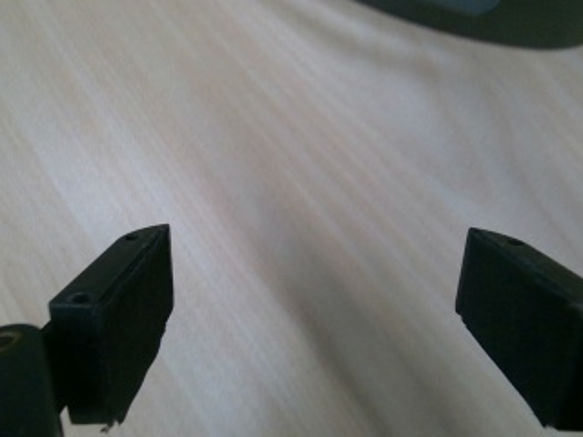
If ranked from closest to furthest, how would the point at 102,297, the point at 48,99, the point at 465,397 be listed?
the point at 102,297 → the point at 465,397 → the point at 48,99

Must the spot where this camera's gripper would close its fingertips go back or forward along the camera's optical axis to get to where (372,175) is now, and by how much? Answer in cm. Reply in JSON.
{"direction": "forward", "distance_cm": 3.7}

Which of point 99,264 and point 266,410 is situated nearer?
point 99,264

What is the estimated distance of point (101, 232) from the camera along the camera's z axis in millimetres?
157

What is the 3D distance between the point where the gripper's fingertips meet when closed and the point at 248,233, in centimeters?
4.4

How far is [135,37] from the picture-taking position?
166 mm

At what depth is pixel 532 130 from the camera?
0.477ft

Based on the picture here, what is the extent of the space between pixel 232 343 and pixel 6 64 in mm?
158

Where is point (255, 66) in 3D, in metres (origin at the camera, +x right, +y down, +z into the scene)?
(-0.014, -0.061, 0.159)

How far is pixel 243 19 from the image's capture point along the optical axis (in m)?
0.162

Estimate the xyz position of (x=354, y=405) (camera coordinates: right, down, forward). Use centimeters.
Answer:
(2.2, 6.6, 14.1)

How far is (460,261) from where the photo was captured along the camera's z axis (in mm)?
143

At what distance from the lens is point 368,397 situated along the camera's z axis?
0.460 feet

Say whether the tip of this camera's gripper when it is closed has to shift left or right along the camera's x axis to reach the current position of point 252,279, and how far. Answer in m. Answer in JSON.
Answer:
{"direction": "left", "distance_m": 0.019}

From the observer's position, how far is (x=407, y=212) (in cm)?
14.6

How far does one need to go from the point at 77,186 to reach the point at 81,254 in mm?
28

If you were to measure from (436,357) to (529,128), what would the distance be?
3.50 inches

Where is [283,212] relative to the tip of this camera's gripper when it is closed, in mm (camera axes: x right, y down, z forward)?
(-8, -9, 38)

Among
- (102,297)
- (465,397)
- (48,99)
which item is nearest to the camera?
(102,297)

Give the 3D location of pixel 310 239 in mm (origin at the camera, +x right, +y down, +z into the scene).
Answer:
(7, 8, 149)

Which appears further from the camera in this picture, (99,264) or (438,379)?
(438,379)

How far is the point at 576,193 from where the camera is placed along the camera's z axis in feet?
0.464

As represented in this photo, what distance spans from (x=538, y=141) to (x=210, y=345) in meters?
0.141

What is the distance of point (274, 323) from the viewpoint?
14.7 cm

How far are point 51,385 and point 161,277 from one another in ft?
0.118

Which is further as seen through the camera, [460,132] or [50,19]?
[50,19]

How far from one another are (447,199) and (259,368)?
9.2cm
